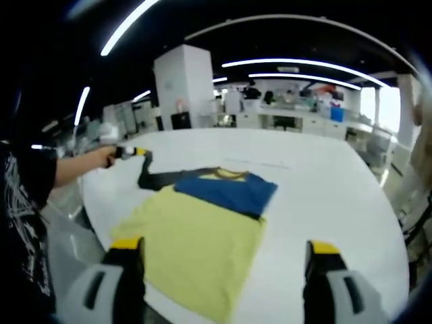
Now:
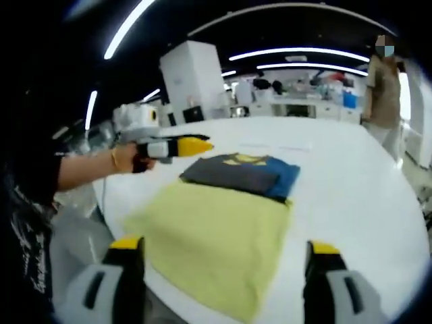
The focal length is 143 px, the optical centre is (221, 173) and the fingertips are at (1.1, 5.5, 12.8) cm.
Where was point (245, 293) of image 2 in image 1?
[219, 298]
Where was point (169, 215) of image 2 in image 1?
[154, 224]
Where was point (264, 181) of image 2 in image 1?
[242, 198]
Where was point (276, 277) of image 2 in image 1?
[247, 286]
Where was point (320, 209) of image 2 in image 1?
[292, 227]
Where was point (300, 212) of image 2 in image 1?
[273, 229]
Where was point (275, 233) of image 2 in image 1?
[248, 247]
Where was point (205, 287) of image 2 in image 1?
[184, 290]
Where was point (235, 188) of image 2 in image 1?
[214, 203]
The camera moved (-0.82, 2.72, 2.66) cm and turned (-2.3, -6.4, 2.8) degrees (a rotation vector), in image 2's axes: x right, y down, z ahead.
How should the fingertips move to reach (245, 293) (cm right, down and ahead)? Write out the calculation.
Same point in image 1: (219, 298)
Lens distortion: too large to triangulate
Estimated depth ≈ 14.4 cm
Right of the camera ≈ 3.3 cm
Down from the camera ≈ 16.6 cm
Offset = (right, down, depth) − fingertips = (3.3, 16.6, 14.4) − (1.1, 5.5, 12.8) = (2.2, 11.1, 1.6) cm
Between the fingers? no
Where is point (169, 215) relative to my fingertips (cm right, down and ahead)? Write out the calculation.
Same point in image 1: (154, 224)
Lens distortion: too large to triangulate
Estimated depth ≈ 31.5 cm
Right of the camera ≈ -12.5 cm
Down from the camera ≈ 10.0 cm
Offset = (right, down, depth) − fingertips = (-12.5, 10.0, 31.5) − (1.1, 5.5, 12.8) = (-13.6, 4.5, 18.7) cm
Between the fingers? no
